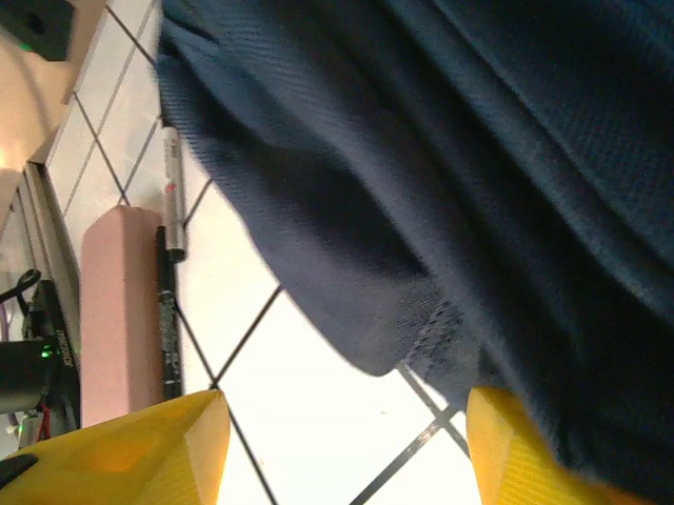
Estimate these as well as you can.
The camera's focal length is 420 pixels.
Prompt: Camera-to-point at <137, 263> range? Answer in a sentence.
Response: The range from the camera to the point at <137, 263> is 276 mm.

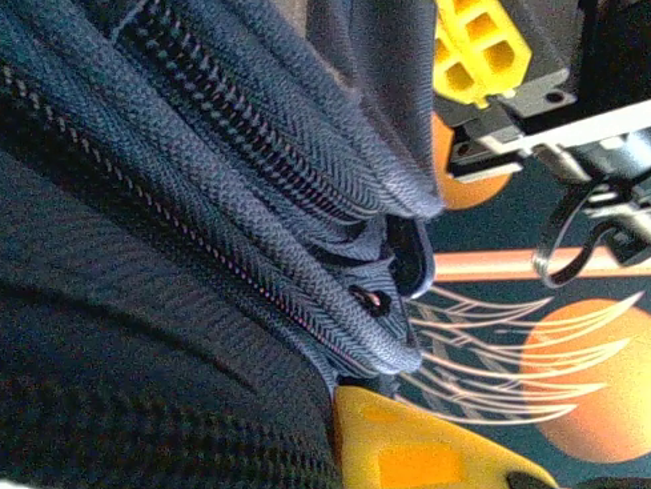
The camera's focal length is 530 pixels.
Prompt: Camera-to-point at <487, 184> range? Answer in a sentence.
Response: The range from the camera to the point at <487, 184> is 808 mm.

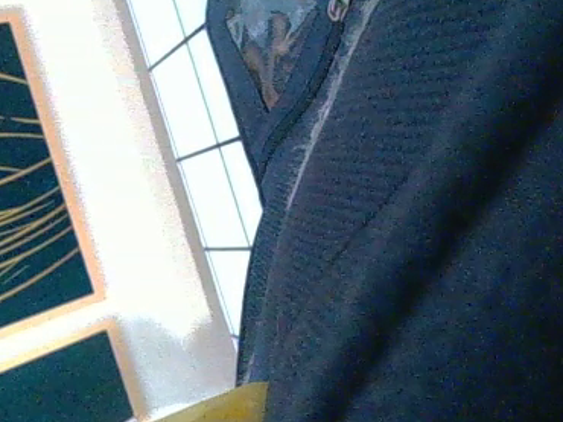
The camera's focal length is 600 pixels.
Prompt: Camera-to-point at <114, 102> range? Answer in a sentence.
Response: The range from the camera to the point at <114, 102> is 685 mm.

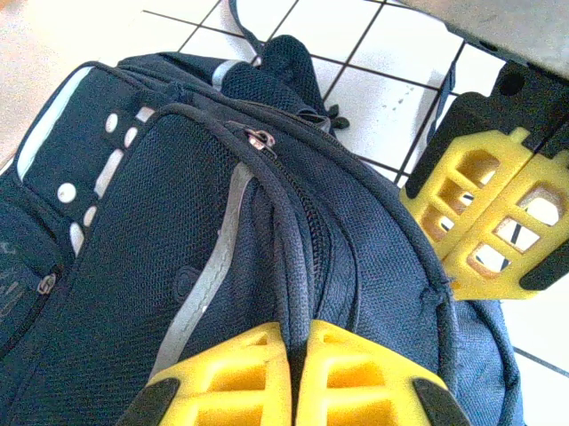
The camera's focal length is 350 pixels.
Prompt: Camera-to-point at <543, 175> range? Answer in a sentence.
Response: The range from the camera to the point at <543, 175> is 93 mm.

